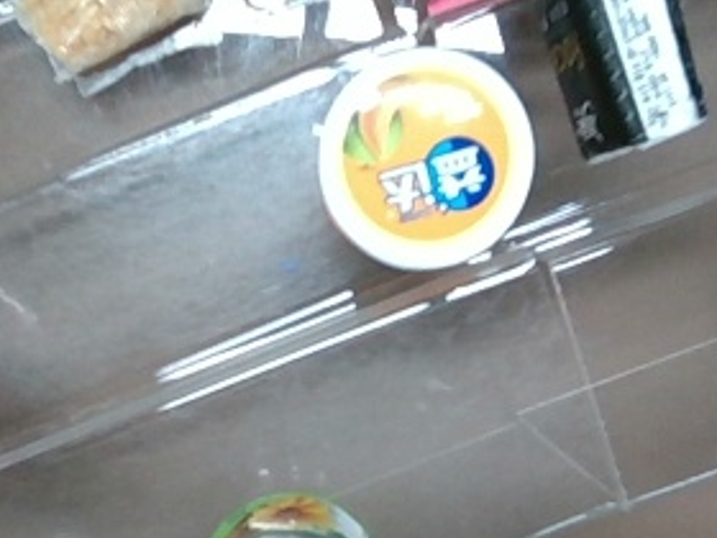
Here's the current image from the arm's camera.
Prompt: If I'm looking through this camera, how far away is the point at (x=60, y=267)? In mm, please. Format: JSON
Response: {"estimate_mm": 416}

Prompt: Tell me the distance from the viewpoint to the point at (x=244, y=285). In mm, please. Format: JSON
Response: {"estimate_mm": 418}

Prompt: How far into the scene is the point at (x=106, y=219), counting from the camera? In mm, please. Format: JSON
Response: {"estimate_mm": 416}

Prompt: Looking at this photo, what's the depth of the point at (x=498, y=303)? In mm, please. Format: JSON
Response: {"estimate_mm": 276}

